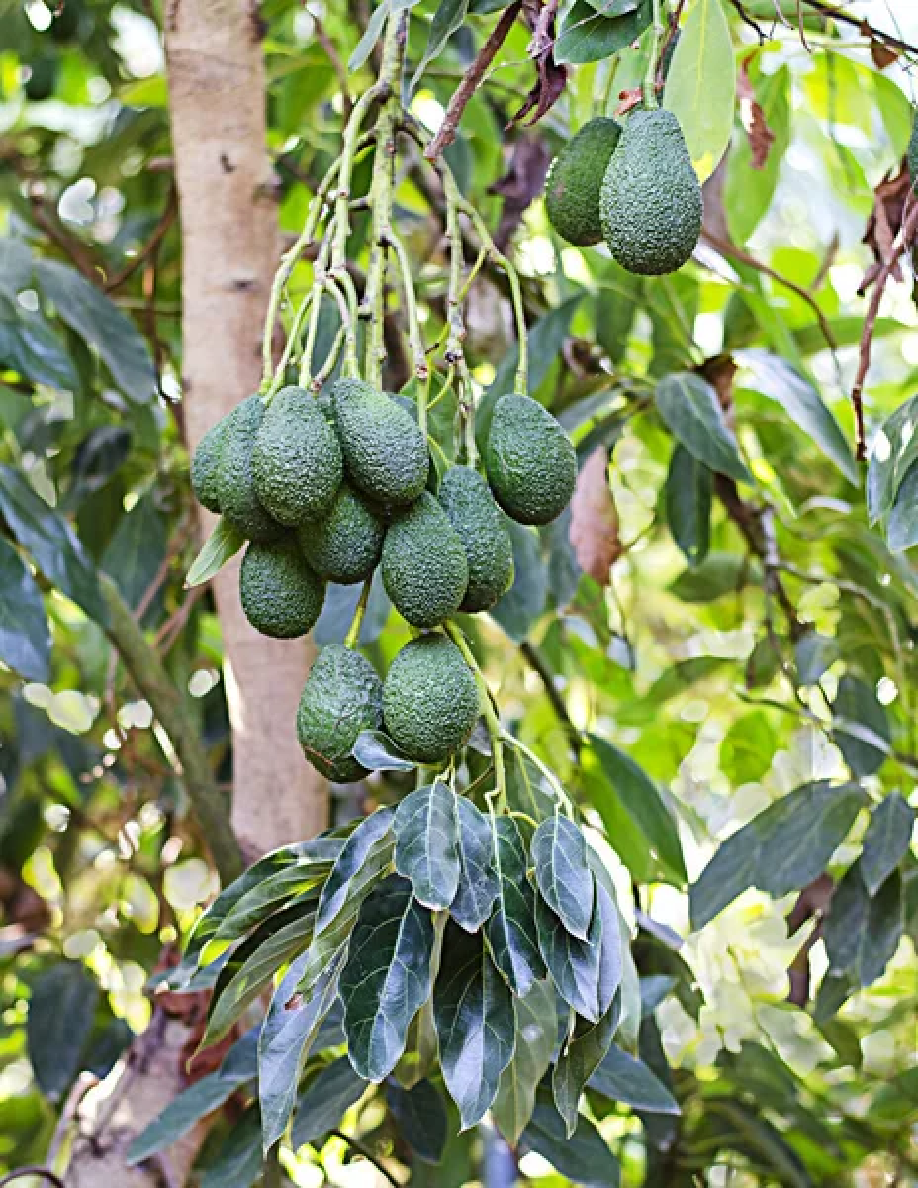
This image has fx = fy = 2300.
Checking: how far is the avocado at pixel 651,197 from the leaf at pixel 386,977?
roughly 0.52 m
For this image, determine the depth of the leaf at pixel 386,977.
roughly 1.46 m
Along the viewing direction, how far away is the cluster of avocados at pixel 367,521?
roughly 1.49 m
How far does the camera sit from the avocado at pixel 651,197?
roughly 1.45 m
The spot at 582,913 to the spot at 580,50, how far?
roughly 0.55 m
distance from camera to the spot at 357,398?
roughly 1.47 m
